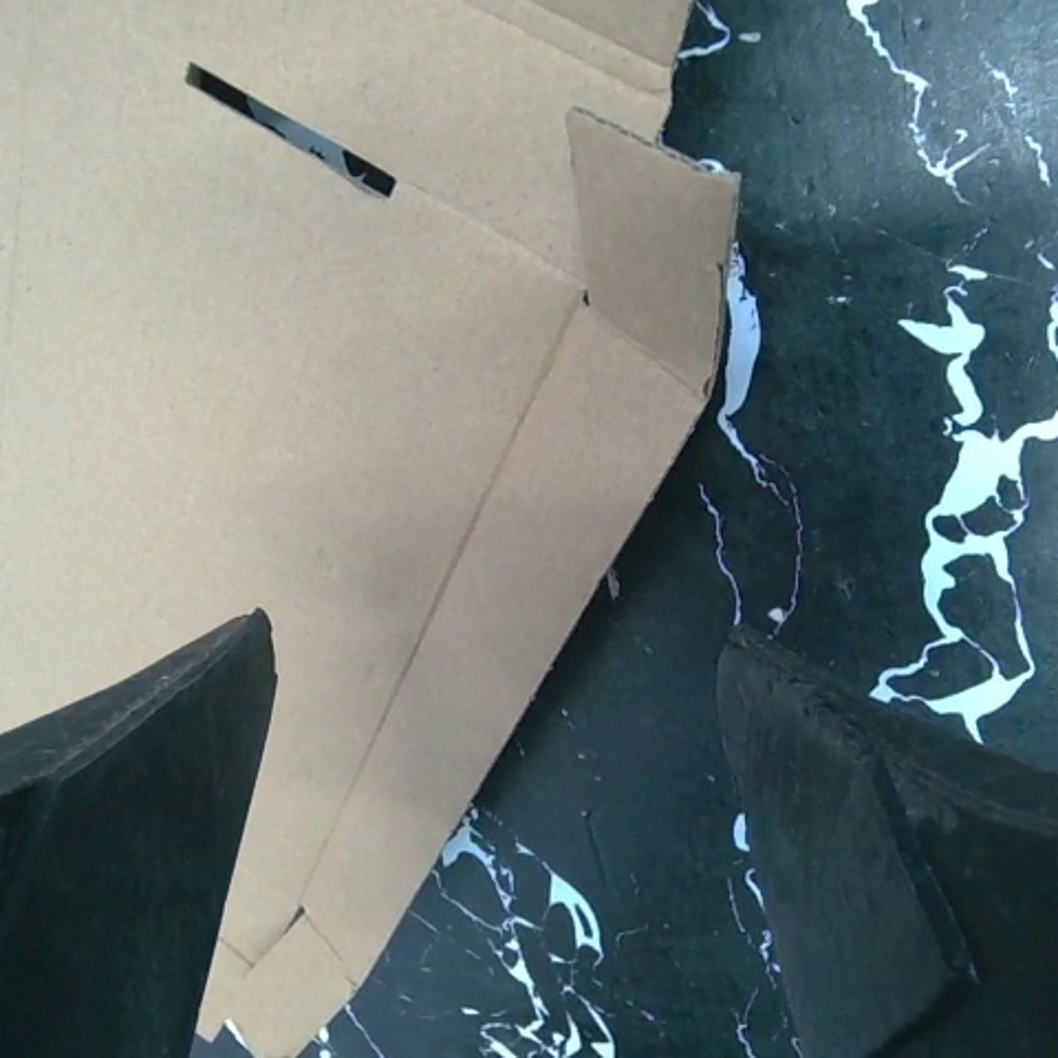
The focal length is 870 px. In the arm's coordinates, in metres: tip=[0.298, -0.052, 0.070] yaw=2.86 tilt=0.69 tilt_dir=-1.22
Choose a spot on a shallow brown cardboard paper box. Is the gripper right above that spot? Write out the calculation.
Shallow brown cardboard paper box: at (162, 380)
Where the gripper would land: (533, 608)
Offset right in the picture: about -0.095 m
Offset up in the picture: about 0.036 m
Picture right, in the arm's axes = (cos(yaw), sin(yaw)) = (cos(2.86), sin(2.86)) = (-0.961, 0.278)
Picture up, in the arm's axes = (-sin(yaw), cos(yaw)) = (-0.278, -0.961)
Move = offset right * picture right + offset up * picture up = -0.095 * (-0.961, 0.278) + 0.036 * (-0.278, -0.961) = (0.081, -0.061) m
New position = tip + move = (0.298, -0.052) + (0.081, -0.061) = (0.379, -0.113) m
Distance to move = sqrt(0.081^2 + (-0.061)^2) = 0.101 m
Lined up (within 0.02 m)? 0.101 >= 0.02, so no
